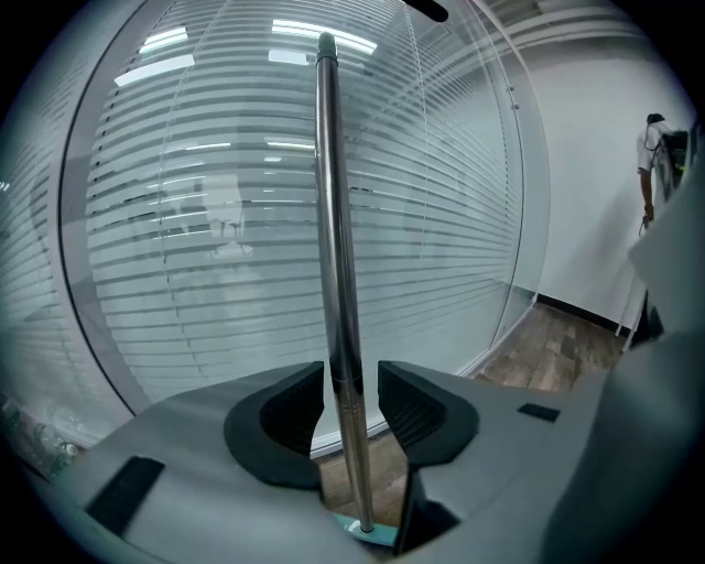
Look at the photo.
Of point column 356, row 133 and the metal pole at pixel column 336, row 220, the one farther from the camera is point column 356, row 133.
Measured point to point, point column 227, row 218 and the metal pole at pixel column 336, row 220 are 0.174 meters apart.
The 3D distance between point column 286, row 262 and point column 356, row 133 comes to 0.215 meters.
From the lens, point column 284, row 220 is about 0.198 meters away.
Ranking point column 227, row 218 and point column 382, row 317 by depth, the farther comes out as point column 382, row 317.
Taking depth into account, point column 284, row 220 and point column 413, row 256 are 0.229 meters apart.
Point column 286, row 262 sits 0.214 meters from the camera.
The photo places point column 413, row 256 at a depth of 0.302 meters.
